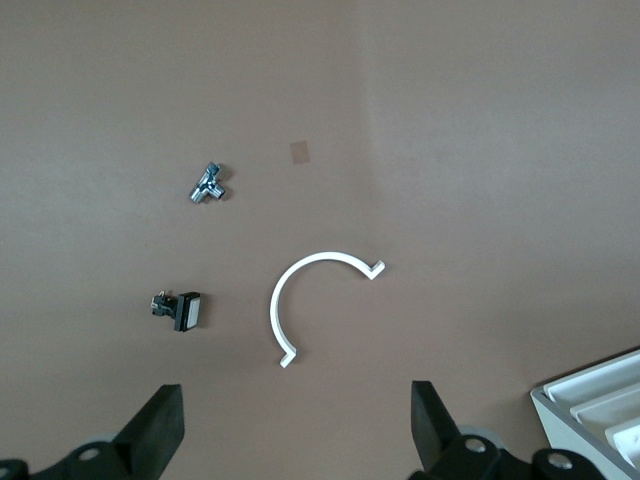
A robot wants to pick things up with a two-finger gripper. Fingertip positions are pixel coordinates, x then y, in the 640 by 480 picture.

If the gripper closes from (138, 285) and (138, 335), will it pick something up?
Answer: No

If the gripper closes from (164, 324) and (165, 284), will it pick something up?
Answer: Yes

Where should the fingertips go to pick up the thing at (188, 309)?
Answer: [[174, 332], [179, 284]]

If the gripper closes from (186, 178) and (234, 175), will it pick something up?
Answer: Yes

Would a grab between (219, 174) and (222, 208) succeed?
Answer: No

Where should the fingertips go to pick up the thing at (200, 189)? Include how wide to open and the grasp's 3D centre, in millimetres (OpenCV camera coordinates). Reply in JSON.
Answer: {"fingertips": [[197, 176], [230, 199]], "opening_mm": 56, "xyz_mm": [-150, -78, 534]}

